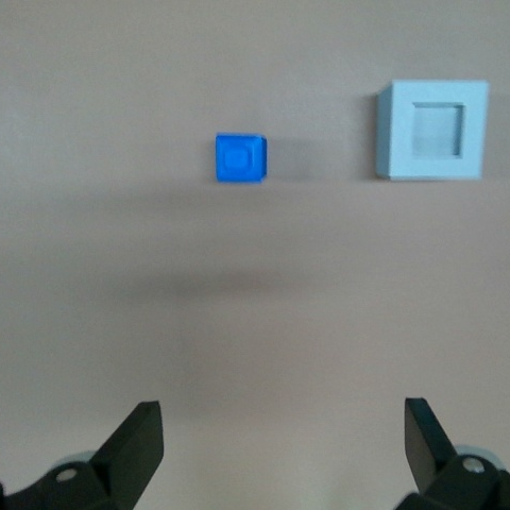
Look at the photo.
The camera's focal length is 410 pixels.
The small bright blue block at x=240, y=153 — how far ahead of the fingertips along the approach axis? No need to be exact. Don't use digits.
Two hundred forty-six millimetres
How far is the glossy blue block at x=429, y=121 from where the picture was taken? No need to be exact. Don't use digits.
Three hundred ninety-three millimetres
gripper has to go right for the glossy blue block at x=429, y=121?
Yes
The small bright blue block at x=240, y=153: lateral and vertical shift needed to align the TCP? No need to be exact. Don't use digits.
Left fifty-nine millimetres, up one hundred nineteen millimetres
